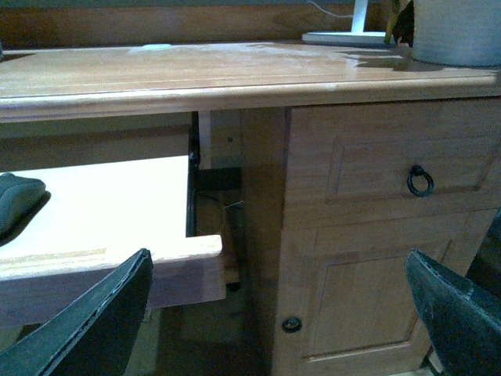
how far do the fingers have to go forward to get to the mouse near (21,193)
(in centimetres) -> 15 centimetres
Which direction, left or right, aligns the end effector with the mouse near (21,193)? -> left
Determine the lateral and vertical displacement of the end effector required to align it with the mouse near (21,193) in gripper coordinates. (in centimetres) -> left by 21 centimetres; down by 7 centimetres
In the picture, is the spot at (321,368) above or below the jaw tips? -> below
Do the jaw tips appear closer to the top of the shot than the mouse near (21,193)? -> no
